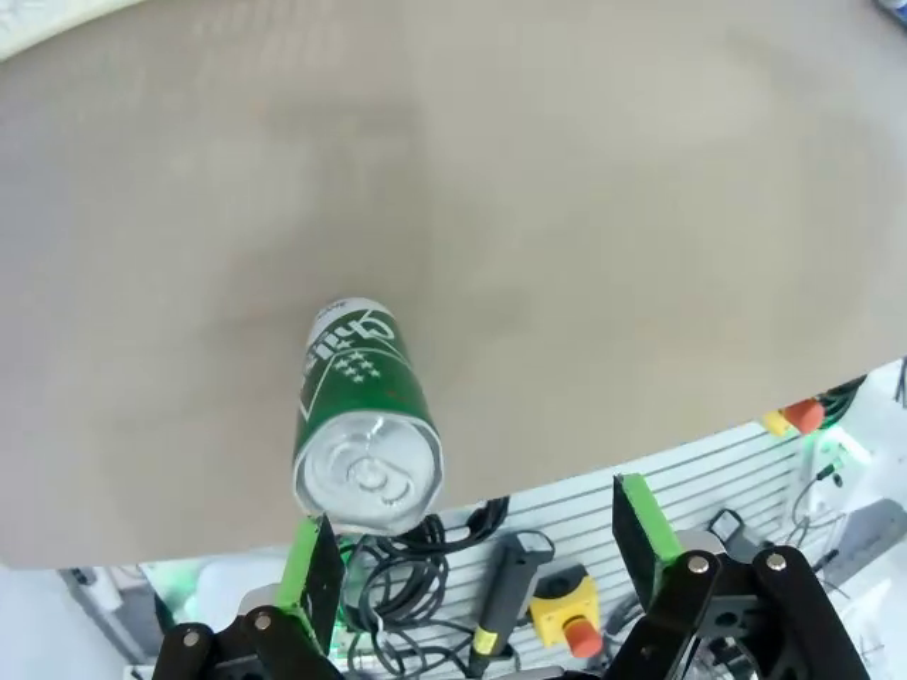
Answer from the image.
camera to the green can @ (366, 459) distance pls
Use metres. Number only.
0.161
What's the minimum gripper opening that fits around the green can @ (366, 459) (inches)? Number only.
1.8
